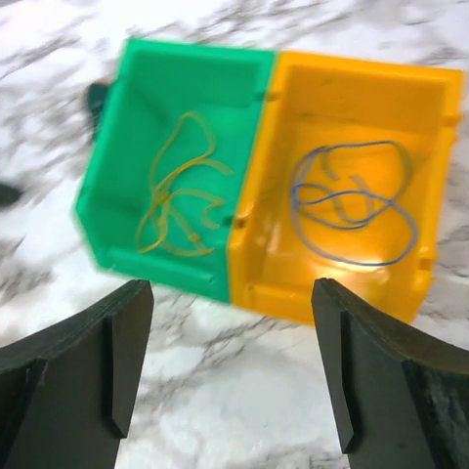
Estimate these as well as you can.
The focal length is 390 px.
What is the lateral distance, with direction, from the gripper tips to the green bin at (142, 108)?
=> 3.2 inches to the left.
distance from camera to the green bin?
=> ~12.6 inches.
